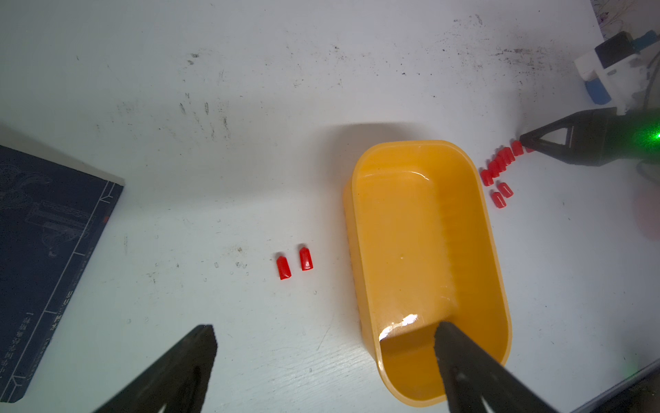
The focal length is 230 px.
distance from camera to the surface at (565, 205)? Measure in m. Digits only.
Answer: 0.402
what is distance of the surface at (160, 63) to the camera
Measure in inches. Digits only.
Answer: 10.5
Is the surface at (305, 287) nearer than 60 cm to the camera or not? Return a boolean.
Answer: true
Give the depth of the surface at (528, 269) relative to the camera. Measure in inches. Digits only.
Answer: 14.1
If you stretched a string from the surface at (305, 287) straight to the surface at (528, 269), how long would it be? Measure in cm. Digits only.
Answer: 35.2
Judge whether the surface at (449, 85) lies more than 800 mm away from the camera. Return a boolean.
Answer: false
